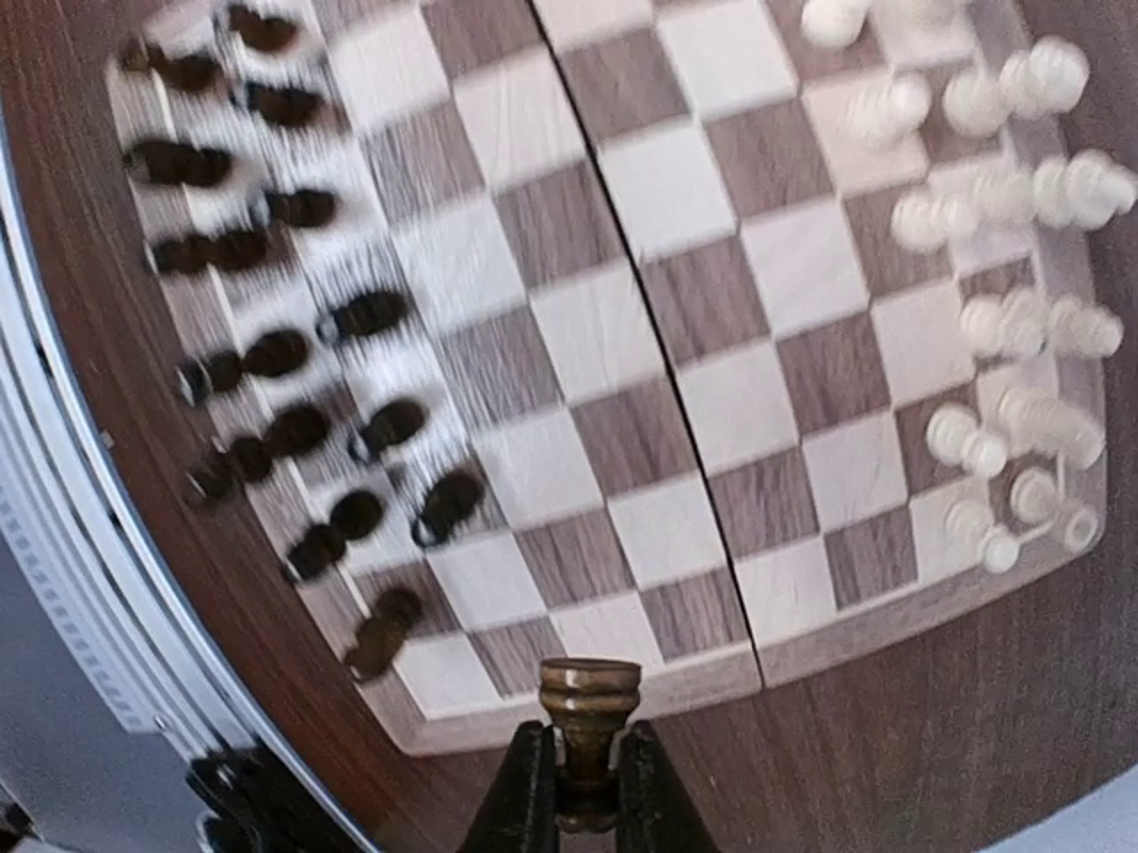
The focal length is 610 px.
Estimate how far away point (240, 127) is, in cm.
14.8
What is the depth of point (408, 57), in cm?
14.0
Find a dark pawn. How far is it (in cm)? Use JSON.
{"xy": [452, 498], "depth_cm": 16.3}
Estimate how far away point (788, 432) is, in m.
0.161
